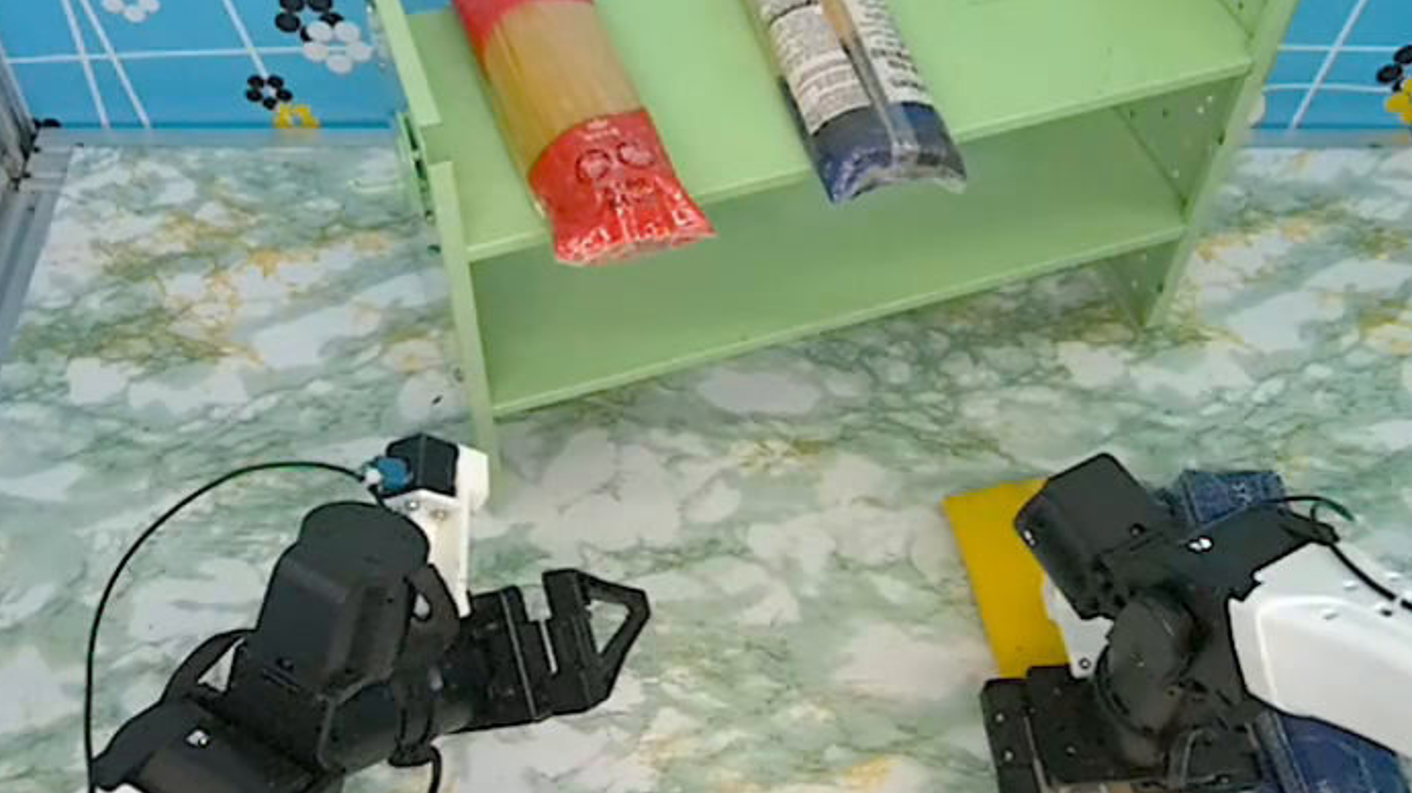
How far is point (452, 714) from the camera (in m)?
0.711
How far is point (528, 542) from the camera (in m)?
0.994
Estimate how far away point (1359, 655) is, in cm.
57.5
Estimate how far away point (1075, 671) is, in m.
0.814
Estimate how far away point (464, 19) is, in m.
0.883
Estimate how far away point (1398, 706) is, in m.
0.563
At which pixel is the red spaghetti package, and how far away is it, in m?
(612, 178), 0.768 m
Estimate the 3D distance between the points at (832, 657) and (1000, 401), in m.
0.236
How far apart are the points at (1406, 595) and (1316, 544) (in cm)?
5.4
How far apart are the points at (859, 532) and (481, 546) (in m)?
0.251
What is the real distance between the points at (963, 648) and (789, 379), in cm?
22.9
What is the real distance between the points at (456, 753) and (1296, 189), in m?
0.781
